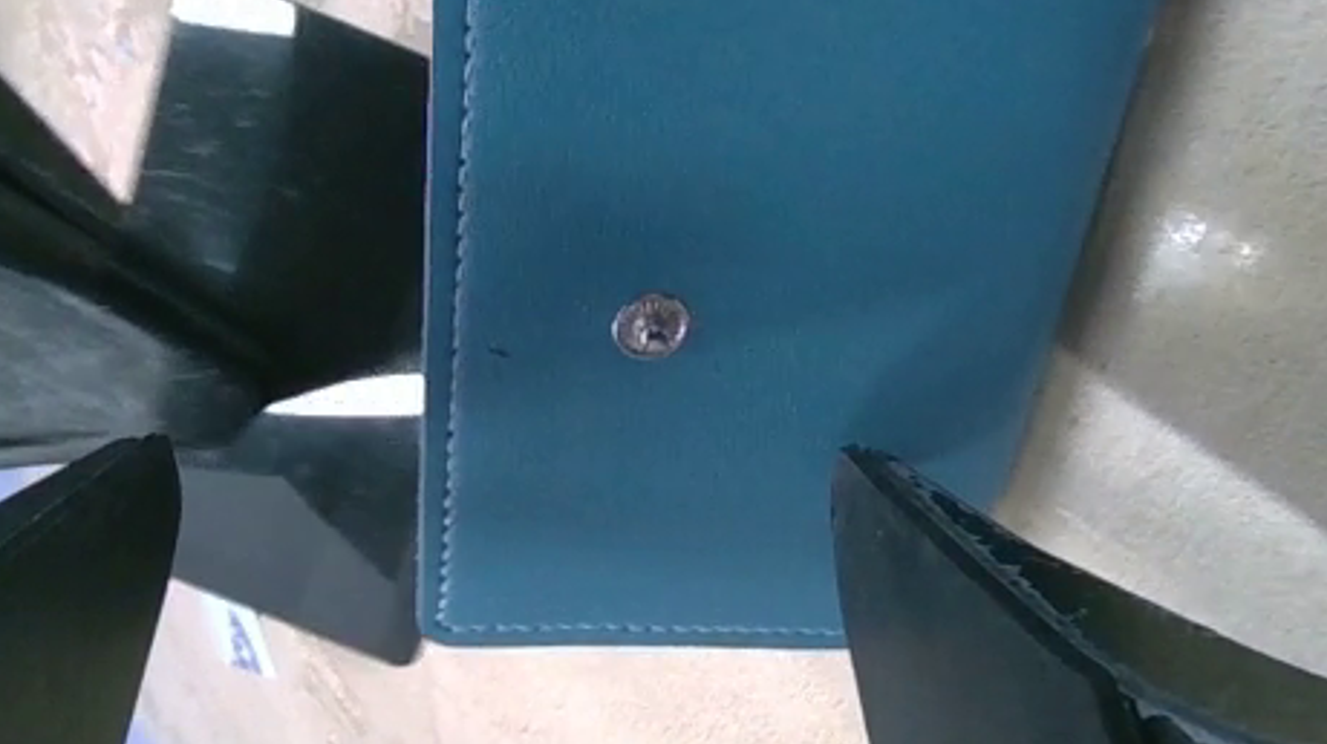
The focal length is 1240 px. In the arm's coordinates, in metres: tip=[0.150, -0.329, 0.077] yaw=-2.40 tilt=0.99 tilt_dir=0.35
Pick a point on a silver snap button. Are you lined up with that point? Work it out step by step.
Silver snap button: pixel (653, 321)
Where the gripper would land if lowered vertically: (501, 479)
Gap right in the image ≈ 0.009 m
Gap up in the image ≈ 0.022 m
Image right, in the arm's axes = (cos(yaw), sin(yaw)) = (cos(-2.40), sin(-2.40)) = (-0.737, -0.675)
Image up, in the arm's axes = (-sin(yaw), cos(yaw)) = (0.675, -0.737)
Move = gap right × image right + gap up × image up = 0.009 × (-0.737, -0.675) + 0.022 × (0.675, -0.737) = (0.008, -0.022) m
Target = tip + move = (0.150, -0.329) + (0.008, -0.022) = (0.158, -0.351) m
Length of the move = √(0.008² + (-0.022)²) = 0.023 m
Lined up (within 0.02 m)? 0.023 ≥ 0.02, so no
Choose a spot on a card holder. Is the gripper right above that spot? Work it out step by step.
Card holder: pixel (788, 33)
Where the gripper would land if lowered vertically: (501, 479)
Gap right in the image ≈ 0.014 m
Gap up in the image ≈ 0.054 m
Image right, in the arm's axes = (cos(yaw), sin(yaw)) = (cos(-2.40), sin(-2.40)) = (-0.737, -0.675)
Image up, in the arm's axes = (-sin(yaw), cos(yaw)) = (0.675, -0.737)
Move = gap right × image right + gap up × image up = 0.014 × (-0.737, -0.675) + 0.054 × (0.675, -0.737) = (0.026, -0.049) m
Target = tip + move = (0.150, -0.329) + (0.026, -0.049) = (0.176, -0.378) m
Length of the move = √(0.026² + (-0.049)²) = 0.055 m
Lined up (within 0.02 m)? 0.055 ≥ 0.02, so no
